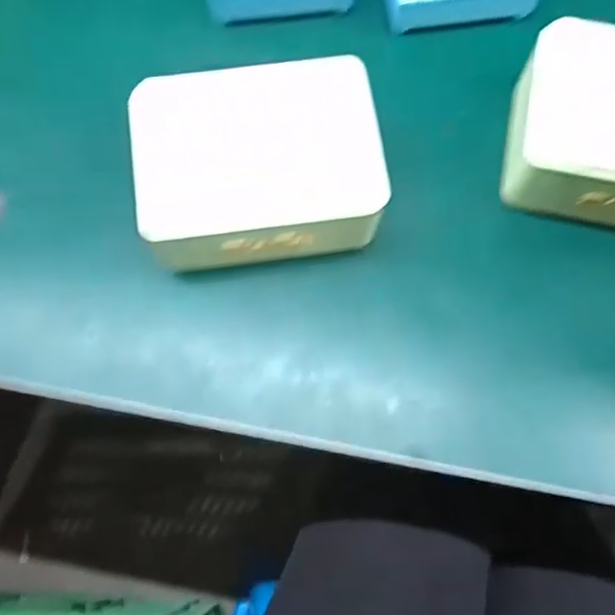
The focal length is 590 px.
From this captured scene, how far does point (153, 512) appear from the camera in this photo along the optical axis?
1.006 m

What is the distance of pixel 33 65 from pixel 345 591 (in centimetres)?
47.4

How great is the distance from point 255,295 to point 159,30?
0.869ft

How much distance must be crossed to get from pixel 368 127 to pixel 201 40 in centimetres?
21.8

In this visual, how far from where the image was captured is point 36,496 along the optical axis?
3.256ft

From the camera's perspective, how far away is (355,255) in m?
0.385

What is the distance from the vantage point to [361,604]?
428 millimetres

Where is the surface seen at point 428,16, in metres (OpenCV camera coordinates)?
(0.084, -0.203, 0.444)

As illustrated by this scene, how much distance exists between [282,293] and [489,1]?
0.258m

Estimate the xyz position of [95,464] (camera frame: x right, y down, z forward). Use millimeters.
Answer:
(-376, 281, 1008)

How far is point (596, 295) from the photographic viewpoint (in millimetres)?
417

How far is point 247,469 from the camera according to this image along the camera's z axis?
1.024m

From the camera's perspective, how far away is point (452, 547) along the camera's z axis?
453 mm

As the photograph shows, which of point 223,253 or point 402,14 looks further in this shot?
point 402,14

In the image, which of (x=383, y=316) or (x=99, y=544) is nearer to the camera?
(x=383, y=316)

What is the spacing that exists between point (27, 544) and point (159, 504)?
0.237 m

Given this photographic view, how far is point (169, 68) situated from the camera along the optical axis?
0.497 meters

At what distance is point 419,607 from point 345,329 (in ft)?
0.717

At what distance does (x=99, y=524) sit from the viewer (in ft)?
3.266

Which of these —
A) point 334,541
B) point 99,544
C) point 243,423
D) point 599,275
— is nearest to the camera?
point 243,423

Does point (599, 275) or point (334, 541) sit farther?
point (334, 541)

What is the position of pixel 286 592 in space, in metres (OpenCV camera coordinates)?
(-0.018, 0.233, 0.464)

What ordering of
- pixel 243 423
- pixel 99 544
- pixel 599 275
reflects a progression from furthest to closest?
1. pixel 99 544
2. pixel 599 275
3. pixel 243 423
